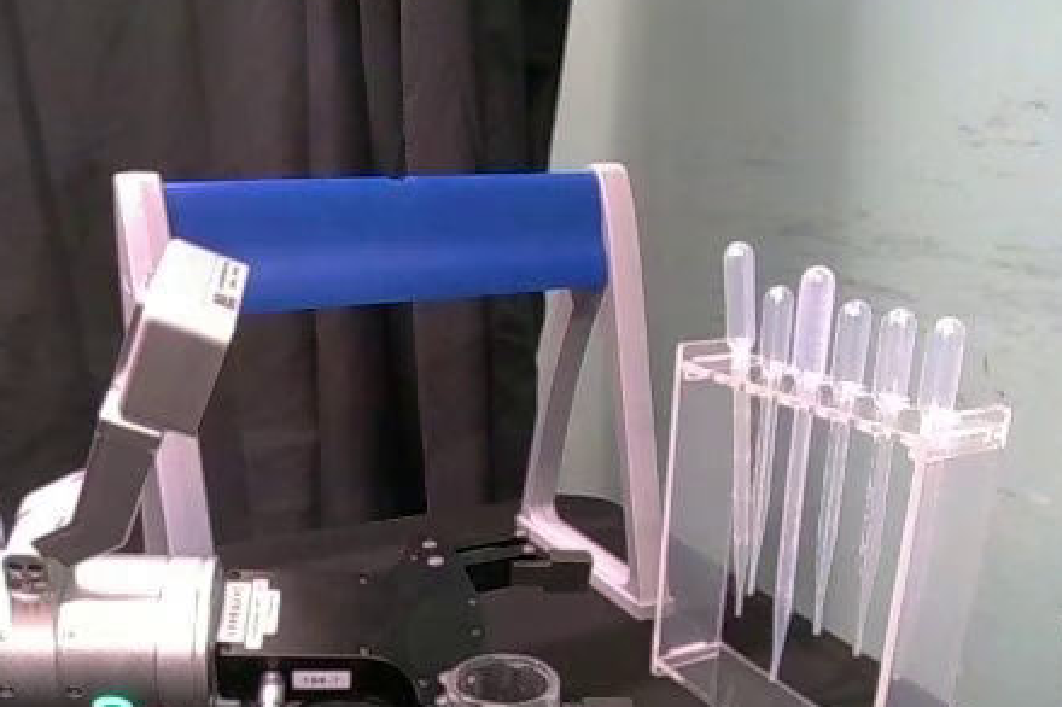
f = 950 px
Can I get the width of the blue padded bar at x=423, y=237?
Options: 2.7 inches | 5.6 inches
2.7 inches
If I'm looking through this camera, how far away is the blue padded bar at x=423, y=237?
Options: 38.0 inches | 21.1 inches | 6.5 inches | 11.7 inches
21.1 inches
